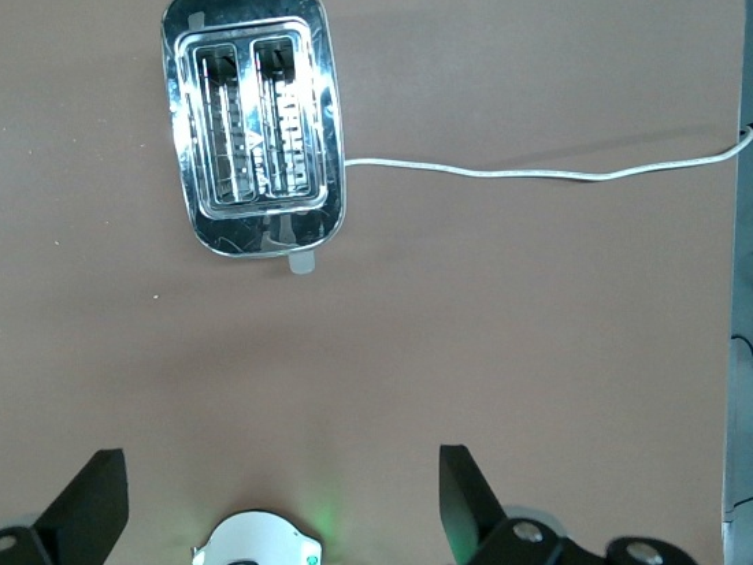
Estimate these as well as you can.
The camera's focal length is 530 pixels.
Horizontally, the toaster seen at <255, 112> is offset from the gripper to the left.
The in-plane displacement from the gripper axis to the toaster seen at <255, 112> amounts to 4.3cm left and 15.8cm up.
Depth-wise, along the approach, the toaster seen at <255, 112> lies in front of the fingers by 33.5cm.
